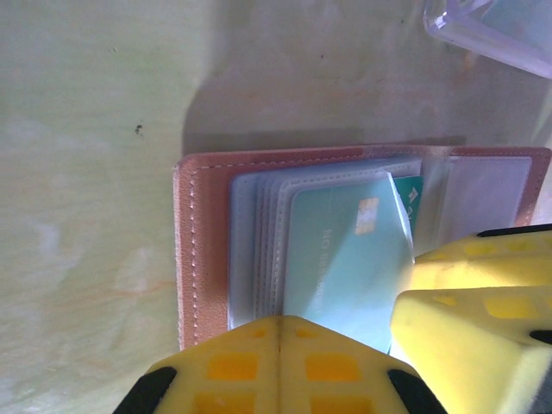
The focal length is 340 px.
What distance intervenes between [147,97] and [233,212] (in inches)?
1.23

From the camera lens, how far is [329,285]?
9.8 cm

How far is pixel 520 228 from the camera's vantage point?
0.12m

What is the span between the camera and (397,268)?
0.11 m

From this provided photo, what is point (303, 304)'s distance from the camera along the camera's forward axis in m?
0.10

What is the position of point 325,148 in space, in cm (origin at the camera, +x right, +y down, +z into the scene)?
(1.4, -1.7, 9.7)

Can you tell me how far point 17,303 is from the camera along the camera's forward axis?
69 mm

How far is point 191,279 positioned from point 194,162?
0.03 m

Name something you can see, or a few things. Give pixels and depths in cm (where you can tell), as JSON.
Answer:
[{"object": "pale teal credit card", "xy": [345, 260], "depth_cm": 9.9}, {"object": "clear plastic tray", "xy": [492, 29]}, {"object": "green card", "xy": [411, 194], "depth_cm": 11.0}]

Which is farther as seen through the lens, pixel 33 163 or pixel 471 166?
pixel 471 166

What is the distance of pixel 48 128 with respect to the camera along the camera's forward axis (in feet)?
0.21

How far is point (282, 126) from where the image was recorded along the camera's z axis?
3.56 inches

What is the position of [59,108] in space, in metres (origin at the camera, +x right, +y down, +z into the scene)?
(-0.040, -0.018, 0.063)

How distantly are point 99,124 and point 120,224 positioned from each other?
0.02m

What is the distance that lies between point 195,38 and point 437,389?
10.5 cm

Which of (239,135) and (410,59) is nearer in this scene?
(239,135)

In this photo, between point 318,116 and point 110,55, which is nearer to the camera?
point 110,55

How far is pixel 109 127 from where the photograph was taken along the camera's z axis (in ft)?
0.22
